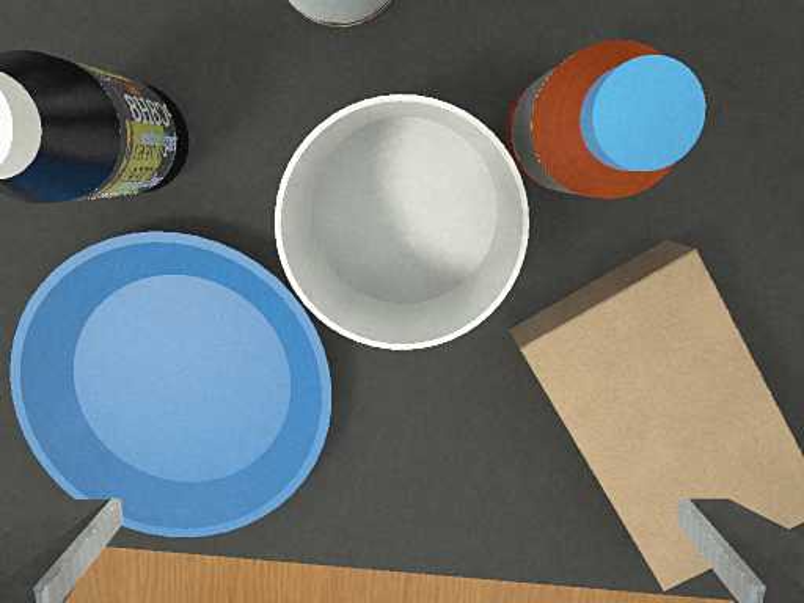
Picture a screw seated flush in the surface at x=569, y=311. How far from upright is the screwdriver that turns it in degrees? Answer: About 89 deg
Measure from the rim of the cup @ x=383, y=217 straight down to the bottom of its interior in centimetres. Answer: About 6.3 cm
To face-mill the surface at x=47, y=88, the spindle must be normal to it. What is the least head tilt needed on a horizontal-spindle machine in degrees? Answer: About 25 deg
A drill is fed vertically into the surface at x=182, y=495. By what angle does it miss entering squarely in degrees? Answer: About 39 deg
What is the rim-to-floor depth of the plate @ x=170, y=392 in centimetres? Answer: About 1.4 cm
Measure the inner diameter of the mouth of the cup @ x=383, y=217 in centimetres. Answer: About 8.0 cm
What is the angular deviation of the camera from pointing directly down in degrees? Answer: About 12 deg
